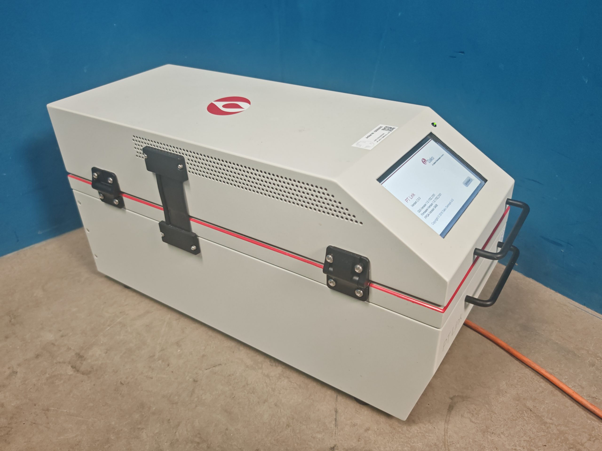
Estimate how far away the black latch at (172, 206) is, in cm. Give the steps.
Endpoints: (162, 150), (184, 250)
Actual size ≈ 14.6 cm
Size in pixels = √((184 − 162)² + (250 − 150)²) = 102 px
Focal length ≈ 470 px
Distance from the camera = focal length × actual size ÷ size in pixels = 470 × 14.6 ÷ 102 = 67.3 cm
